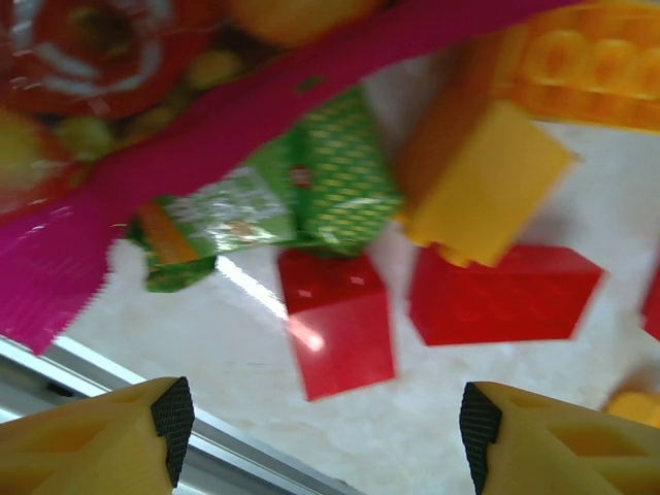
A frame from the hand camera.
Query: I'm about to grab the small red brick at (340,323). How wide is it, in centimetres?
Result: ~3.0 cm
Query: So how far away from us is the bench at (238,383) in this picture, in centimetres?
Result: ~16.5 cm
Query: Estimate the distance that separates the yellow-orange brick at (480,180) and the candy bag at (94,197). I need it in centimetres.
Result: ~9.3 cm
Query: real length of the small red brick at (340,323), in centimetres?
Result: ~4.4 cm
